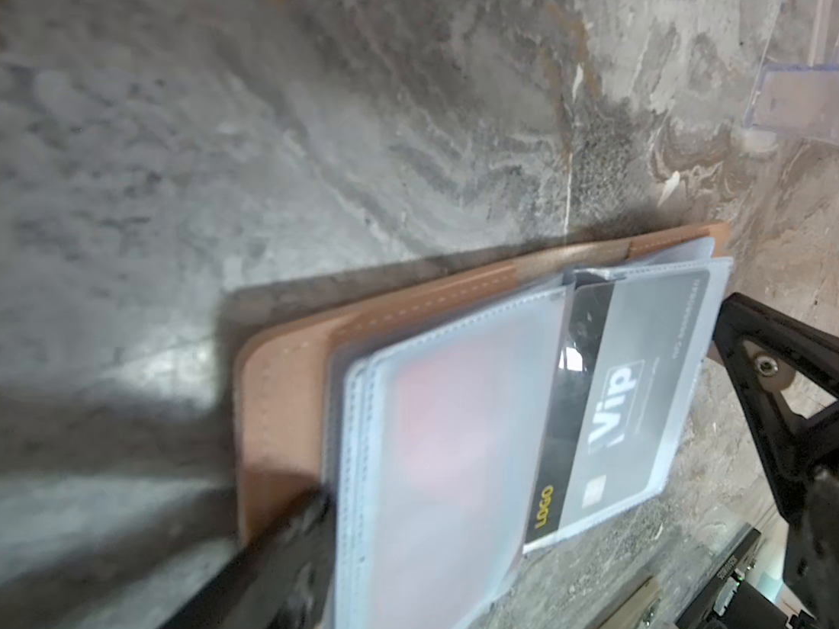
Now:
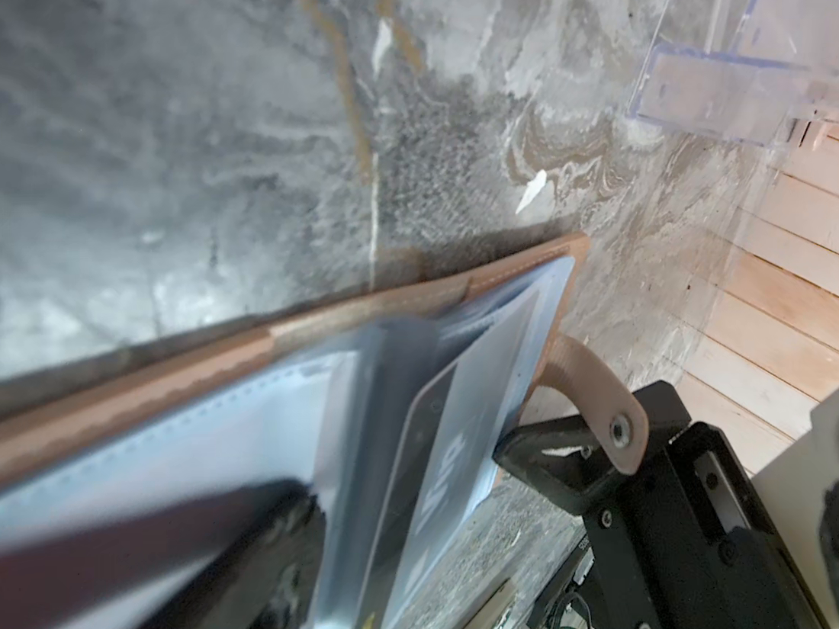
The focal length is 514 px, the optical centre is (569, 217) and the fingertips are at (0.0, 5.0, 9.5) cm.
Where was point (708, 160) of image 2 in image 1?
[824, 169]
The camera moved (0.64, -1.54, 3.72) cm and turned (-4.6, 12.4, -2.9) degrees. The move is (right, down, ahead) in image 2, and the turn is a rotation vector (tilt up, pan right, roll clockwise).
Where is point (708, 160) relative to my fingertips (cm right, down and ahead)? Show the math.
Match in image 1: (824, 169)
Lens distortion: small, but non-square pixels can throw off triangulation
Depth ≈ 28.1 cm
Right of the camera ≈ 7.6 cm
Down from the camera ≈ -2.9 cm
Offset = (right, down, depth) − fingertips = (7.6, -2.9, 28.1) − (0.0, 5.0, 9.5) = (7.6, -7.9, 18.6) cm
Between the fingers? no
